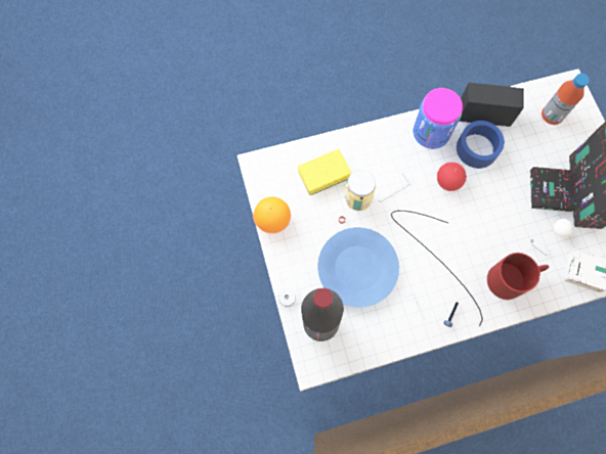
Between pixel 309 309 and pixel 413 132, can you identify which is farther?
pixel 413 132

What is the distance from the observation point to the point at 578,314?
6.605 feet

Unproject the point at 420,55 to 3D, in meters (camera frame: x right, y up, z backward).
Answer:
(0.512, 0.747, -2.362)

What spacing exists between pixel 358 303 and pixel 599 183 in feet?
1.81

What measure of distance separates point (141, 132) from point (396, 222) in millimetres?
1423

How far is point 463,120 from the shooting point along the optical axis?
4.175 feet

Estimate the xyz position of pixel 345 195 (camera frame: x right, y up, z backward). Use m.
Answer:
(0.093, 0.068, -1.196)

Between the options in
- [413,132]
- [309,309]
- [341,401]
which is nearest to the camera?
[309,309]

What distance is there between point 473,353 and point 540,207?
3.069 feet

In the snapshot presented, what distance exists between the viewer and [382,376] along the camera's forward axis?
77.35 inches

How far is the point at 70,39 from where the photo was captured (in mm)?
2415

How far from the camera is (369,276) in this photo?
117.2 centimetres

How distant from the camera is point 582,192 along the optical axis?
116.6 centimetres

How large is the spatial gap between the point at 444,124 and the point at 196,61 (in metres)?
1.52

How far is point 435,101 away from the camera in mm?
1154

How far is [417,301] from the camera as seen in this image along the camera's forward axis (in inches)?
45.44

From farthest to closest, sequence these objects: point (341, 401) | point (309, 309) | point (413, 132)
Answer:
point (341, 401) → point (413, 132) → point (309, 309)

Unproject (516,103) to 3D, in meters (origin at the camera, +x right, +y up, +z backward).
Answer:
(0.474, 0.273, -1.192)

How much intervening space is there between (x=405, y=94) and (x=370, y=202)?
4.133 ft

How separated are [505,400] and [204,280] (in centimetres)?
127.9

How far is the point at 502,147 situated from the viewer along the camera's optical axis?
1.21 metres

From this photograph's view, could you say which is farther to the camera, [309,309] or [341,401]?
[341,401]
